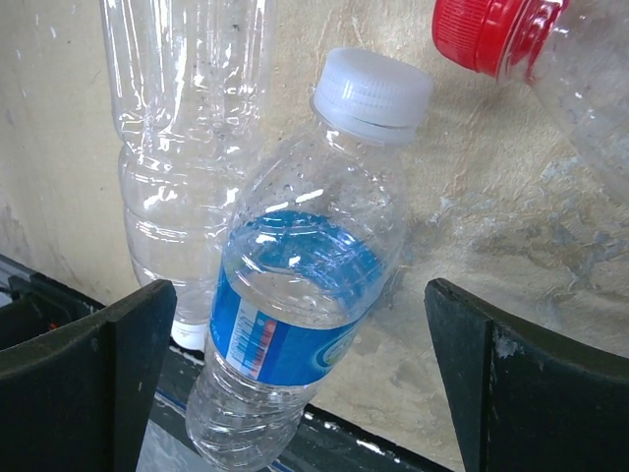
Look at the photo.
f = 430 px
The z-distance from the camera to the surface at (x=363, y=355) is 21.0 centimeters.
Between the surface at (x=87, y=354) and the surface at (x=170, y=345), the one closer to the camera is the surface at (x=87, y=354).
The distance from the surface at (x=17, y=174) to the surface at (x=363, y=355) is 41.5 centimeters.
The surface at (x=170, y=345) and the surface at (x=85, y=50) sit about 22.1 centimeters from each other.
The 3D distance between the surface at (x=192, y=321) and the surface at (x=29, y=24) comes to 25.5 centimeters.
